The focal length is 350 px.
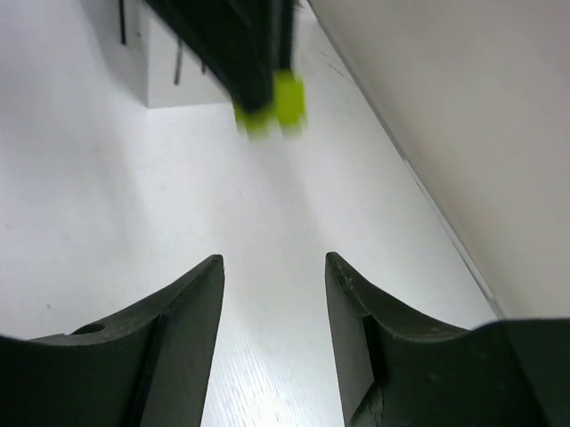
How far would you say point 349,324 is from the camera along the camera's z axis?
9.2cm

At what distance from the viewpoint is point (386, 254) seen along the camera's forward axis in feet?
1.476

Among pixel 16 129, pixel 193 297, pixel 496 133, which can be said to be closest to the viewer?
pixel 193 297

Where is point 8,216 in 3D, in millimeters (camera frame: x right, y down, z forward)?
(-256, 1, 320)

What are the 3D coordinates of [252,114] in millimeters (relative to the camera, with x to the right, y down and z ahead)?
(-15, -43, 148)

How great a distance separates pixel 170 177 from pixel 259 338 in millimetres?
200

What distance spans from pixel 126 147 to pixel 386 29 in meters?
0.434

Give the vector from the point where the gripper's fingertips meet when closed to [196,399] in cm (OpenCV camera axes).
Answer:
(-2.1, 3.5, -4.6)

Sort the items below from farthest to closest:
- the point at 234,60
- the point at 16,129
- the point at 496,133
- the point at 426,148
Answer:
the point at 426,148 → the point at 496,133 → the point at 16,129 → the point at 234,60

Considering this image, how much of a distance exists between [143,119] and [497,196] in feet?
1.513

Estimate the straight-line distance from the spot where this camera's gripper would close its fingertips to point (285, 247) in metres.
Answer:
0.256

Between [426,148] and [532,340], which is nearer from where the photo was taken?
[532,340]

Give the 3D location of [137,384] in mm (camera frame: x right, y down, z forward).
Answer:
(-27, 31, 64)

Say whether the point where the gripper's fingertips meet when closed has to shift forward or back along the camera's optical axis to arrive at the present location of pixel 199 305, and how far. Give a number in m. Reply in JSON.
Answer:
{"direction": "back", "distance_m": 0.042}

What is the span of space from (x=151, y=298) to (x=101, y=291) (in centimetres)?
26.2

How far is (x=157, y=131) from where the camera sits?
415 millimetres

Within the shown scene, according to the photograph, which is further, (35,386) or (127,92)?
(127,92)

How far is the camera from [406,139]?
22.49 inches

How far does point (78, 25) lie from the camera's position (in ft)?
1.455

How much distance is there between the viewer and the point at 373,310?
0.085 meters

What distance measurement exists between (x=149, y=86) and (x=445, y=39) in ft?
1.285

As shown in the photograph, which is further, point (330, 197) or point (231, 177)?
point (330, 197)

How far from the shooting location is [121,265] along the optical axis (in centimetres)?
33.5

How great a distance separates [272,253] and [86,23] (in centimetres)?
38.3

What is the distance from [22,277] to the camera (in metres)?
0.302

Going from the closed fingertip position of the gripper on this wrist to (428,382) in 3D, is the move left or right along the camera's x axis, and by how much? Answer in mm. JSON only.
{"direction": "right", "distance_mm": 25}

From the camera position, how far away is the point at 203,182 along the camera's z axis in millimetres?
405
